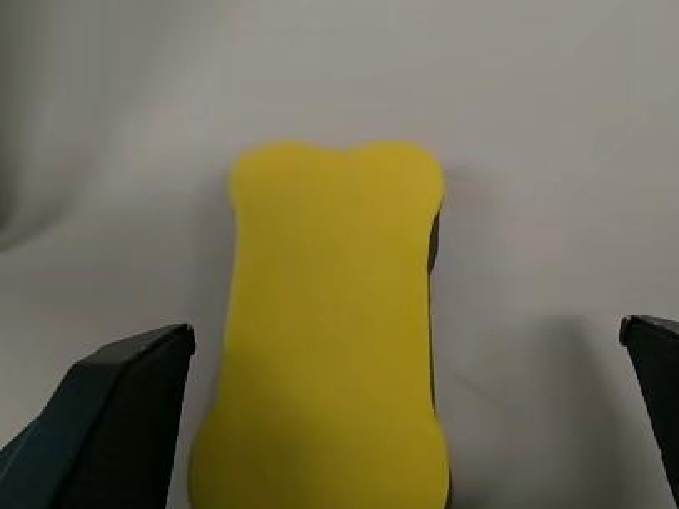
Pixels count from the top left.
- The yellow eraser @ (329, 337) is how far from the camera? (Unit: inches) No need to be exact. Just the number.
= 4
- The spot at pixel (246, 207) — depth? (Unit: inches) No need to be exact. Just the number.
= 4
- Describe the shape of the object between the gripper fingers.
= It is a long bone-like shape with rounded, lobed ends and a narrower middle.
- distance camera the spot at pixel (199, 27)
(Unit: inches) No need to be exact. Just the number.
= 5
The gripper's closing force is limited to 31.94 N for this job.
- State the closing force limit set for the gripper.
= The closing force limit is 31.94 N.
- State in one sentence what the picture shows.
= The picture shows a yellow object that looks like a board eraser on a pale grey surface, between two dark gripper fingers.
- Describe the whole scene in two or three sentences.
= A yellow object with a dark underside rests on a plain, pale grey surface. Two dark gripper fingers reach in from the left and right edges, with the object between them. The lighting is dim, and there are soft shadows on the surface.
